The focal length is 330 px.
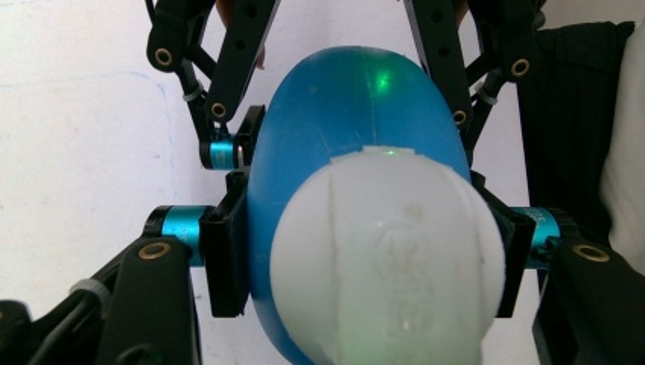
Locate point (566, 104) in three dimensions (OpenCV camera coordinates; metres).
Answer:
(0.253, -0.082, 0.340)

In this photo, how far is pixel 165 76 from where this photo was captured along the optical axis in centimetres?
28.2

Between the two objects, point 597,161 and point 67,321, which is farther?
point 597,161

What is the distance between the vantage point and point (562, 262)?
0.07m

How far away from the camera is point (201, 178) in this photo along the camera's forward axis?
0.923 ft

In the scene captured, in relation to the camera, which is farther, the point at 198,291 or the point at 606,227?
the point at 606,227

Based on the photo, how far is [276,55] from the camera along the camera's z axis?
0.916 feet

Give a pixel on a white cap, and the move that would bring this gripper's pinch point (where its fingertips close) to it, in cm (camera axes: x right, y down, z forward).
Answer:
(388, 257), offset (0.1, 0.5, -6.0)

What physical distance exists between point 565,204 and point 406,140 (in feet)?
1.26

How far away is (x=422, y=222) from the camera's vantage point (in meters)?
0.06

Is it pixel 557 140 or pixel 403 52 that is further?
pixel 557 140

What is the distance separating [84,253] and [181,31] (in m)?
0.24

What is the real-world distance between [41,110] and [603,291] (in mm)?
381

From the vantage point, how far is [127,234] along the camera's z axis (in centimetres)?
28.3

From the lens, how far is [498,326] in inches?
10.90

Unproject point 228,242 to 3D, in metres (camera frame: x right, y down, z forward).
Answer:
(-0.023, 0.015, 0.080)

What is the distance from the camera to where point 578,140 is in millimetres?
341

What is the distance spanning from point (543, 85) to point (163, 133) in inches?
14.96
